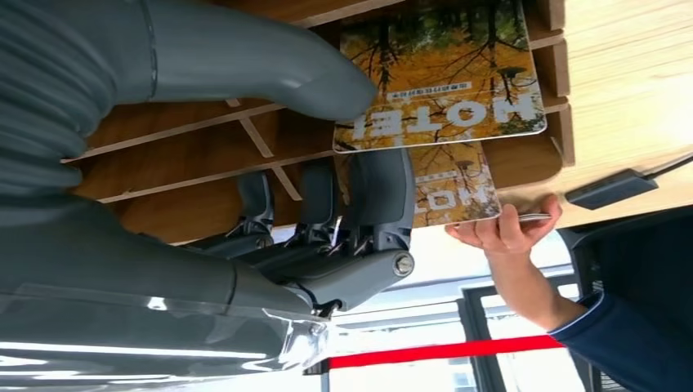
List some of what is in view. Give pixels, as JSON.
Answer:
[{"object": "hotel card", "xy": [444, 73]}]

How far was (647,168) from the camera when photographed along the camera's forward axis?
43.1 cm

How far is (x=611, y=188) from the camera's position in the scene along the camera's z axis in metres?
0.434
